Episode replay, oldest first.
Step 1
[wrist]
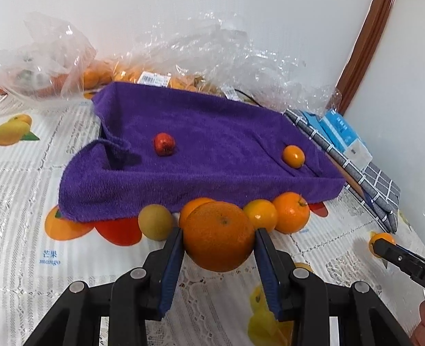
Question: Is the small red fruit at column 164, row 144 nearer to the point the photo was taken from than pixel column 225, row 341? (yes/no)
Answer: no

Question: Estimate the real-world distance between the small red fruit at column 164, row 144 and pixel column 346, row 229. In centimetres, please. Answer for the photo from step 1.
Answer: 26.3 centimetres

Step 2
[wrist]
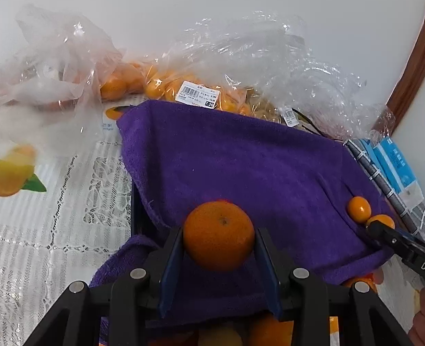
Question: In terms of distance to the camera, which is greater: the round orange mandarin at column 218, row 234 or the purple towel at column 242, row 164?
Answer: the purple towel

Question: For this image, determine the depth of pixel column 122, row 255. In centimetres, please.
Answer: 9.5 centimetres

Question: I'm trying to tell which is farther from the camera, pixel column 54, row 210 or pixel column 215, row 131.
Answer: pixel column 215, row 131

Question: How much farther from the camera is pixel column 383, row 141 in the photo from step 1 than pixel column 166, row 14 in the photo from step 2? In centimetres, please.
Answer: 25.8 centimetres

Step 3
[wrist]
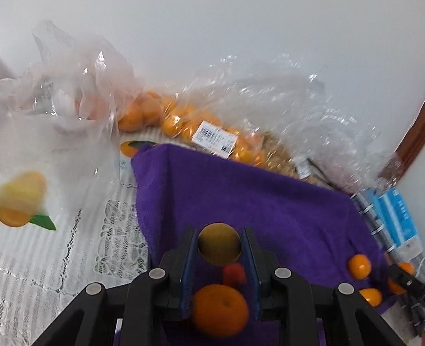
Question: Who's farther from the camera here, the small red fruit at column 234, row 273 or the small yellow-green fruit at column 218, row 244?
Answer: the small red fruit

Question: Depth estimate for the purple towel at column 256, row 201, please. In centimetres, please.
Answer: 25.8 centimetres

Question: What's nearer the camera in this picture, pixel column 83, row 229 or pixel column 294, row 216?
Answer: pixel column 83, row 229

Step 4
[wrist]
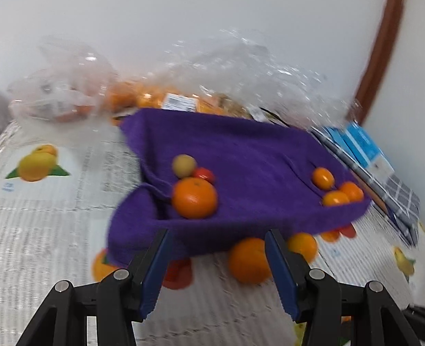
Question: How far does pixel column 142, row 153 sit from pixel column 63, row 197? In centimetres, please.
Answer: 9.7 centimetres

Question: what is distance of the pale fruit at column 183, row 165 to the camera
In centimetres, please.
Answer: 22.5 centimetres

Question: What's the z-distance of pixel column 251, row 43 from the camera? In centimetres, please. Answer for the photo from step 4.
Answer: 42.6 centimetres

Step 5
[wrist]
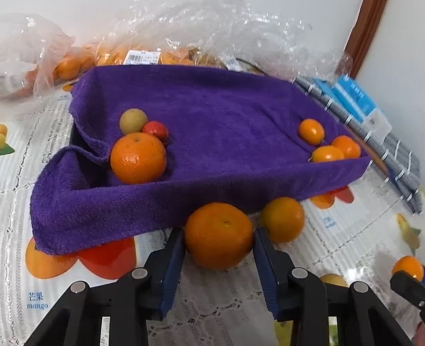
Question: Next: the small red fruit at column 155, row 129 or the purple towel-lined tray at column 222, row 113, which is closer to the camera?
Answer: the small red fruit

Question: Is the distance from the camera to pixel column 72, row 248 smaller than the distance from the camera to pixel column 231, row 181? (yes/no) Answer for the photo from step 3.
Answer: yes

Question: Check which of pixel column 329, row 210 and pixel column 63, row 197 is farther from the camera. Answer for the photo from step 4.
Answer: pixel column 329, row 210

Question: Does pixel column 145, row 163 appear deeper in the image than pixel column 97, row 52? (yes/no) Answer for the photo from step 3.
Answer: yes

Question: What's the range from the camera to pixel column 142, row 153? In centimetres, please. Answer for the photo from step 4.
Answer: 20.2 centimetres

